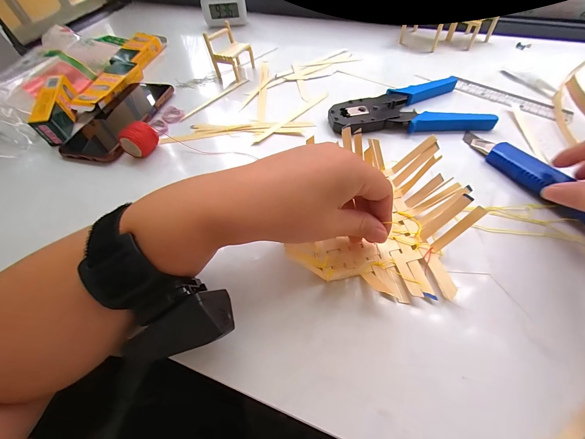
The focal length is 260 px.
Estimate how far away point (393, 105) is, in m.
0.334
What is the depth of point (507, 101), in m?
0.351
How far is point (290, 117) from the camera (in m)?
0.352
